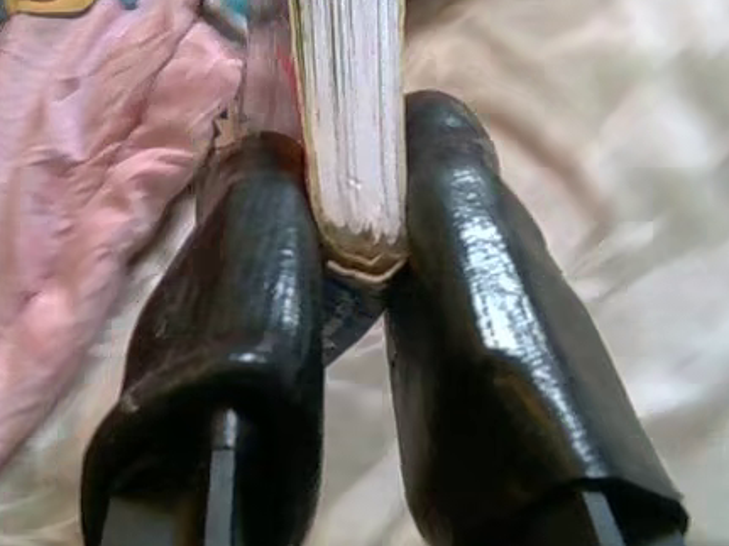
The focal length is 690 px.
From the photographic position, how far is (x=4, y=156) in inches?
13.46

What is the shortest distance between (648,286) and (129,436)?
0.221 m

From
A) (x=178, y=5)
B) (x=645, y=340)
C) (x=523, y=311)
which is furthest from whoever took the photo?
(x=178, y=5)

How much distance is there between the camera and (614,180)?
28.4 centimetres

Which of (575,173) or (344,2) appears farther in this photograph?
(575,173)

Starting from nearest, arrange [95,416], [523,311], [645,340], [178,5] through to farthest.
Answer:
1. [523,311]
2. [645,340]
3. [95,416]
4. [178,5]

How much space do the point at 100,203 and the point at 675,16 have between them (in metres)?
0.302

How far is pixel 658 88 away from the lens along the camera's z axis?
1.018ft

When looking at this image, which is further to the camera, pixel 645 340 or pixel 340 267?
pixel 645 340

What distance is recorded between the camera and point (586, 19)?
0.357 meters

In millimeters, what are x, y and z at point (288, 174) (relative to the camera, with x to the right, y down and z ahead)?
(-8, -10, 70)

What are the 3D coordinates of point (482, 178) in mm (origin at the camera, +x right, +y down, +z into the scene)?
(12, -10, 71)

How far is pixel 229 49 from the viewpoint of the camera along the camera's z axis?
36.4 centimetres

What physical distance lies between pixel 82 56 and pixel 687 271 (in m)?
0.330

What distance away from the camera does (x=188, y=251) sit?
6.5 centimetres

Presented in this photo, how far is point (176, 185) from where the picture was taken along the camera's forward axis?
1.125 feet

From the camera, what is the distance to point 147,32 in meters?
0.373

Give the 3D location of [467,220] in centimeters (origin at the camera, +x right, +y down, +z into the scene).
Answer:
(1.0, -0.5, 6.5)

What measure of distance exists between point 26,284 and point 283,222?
0.953 feet

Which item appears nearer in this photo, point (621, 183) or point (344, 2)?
point (344, 2)

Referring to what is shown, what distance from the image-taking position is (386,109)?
69mm

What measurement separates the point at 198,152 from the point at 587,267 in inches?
8.03
